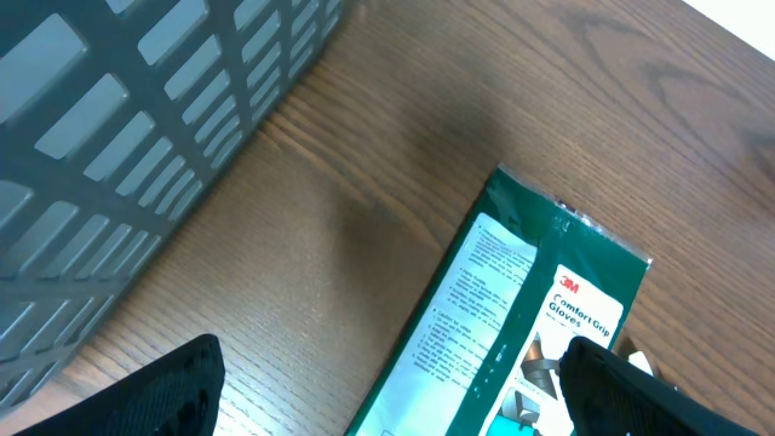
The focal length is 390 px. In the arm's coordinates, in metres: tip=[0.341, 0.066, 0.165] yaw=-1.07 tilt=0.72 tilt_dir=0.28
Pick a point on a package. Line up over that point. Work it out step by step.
Package: pixel (537, 279)
Where the gripper would land: (337, 332)
Offset right in the image ≈ 0.139 m
Offset up in the image ≈ 0.038 m
Image right, in the arm's axes = (cos(yaw), sin(yaw)) = (cos(-1.07), sin(-1.07)) = (0.480, -0.877)
Image up, in the arm's axes = (-sin(yaw), cos(yaw)) = (0.877, 0.480)
Move = offset right · image right + offset up · image up = 0.139 · (0.480, -0.877) + 0.038 · (0.877, 0.480) = (0.100, -0.104) m
Target = tip + move = (0.341, 0.066) + (0.100, -0.104) = (0.441, -0.038) m
Distance to move = √(0.100² + (-0.104)²) = 0.144 m
Lined up before the move (within 0.02 m)? 0.144 ≥ 0.02, so no
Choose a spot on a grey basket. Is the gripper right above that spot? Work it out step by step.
Grey basket: pixel (143, 80)
Where the gripper would land: (337, 332)
Offset right in the image ≈ -0.071 m
Offset up in the image ≈ 0.078 m
Image right, in the arm's axes = (cos(yaw), sin(yaw)) = (cos(-1.07), sin(-1.07)) = (0.480, -0.877)
Image up, in the arm's axes = (-sin(yaw), cos(yaw)) = (0.877, 0.480)
Move = offset right · image right + offset up · image up = -0.071 · (0.480, -0.877) + 0.078 · (0.877, 0.480) = (0.034, 0.100) m
Target = tip + move = (0.341, 0.066) + (0.034, 0.100) = (0.375, 0.166) m
Distance to move = √(0.034² + 0.100²) = 0.106 m
Lined up (within 0.02 m)? 0.106 ≥ 0.02, so no
